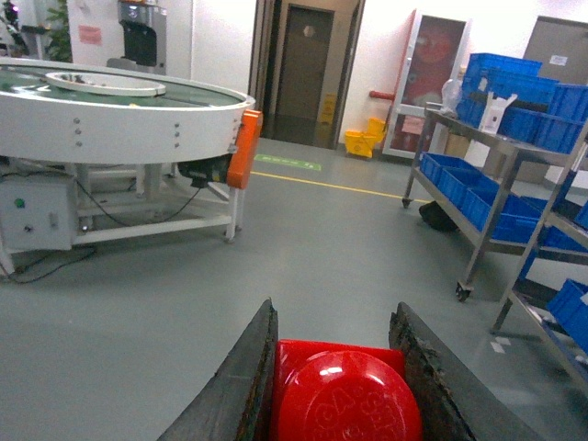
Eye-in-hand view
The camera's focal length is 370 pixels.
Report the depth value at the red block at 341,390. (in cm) 6.8 cm
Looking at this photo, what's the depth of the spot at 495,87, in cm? 240.5 cm
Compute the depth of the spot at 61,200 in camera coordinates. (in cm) 159.0 cm
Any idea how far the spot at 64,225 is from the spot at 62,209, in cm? 8.0 cm
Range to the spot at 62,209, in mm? 1606 mm
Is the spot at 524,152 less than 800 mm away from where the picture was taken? nope
